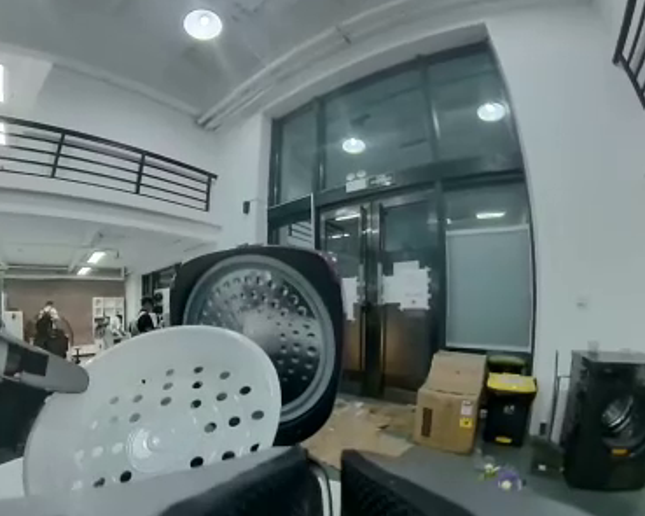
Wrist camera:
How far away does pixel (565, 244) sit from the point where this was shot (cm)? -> approximately 181.0 cm
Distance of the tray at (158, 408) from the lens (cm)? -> approximately 21.0 cm
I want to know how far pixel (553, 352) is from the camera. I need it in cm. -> approximately 171.1 cm
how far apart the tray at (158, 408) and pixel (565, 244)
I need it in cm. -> approximately 276.1 cm
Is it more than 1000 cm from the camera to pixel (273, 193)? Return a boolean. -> false
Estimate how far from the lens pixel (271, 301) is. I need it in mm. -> approximately 327 mm
